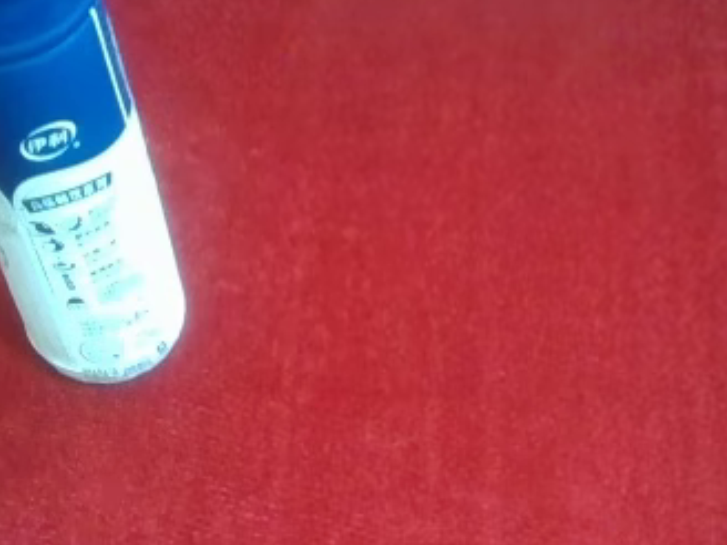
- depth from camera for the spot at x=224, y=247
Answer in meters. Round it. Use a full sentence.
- The range from the camera to the spot at x=224, y=247 is 0.47m.
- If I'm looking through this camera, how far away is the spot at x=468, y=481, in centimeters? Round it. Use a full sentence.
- From the viewpoint of this photo, the spot at x=468, y=481 is 42cm away.
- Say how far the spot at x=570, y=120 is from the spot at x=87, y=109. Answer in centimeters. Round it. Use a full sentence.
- The distance of the spot at x=570, y=120 from the spot at x=87, y=109 is about 21cm.
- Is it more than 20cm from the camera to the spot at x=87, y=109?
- yes
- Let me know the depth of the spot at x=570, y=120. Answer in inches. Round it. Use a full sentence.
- The z-distance from the camera to the spot at x=570, y=120 is 20in.
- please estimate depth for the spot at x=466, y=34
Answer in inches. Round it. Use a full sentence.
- The depth of the spot at x=466, y=34 is 21in.
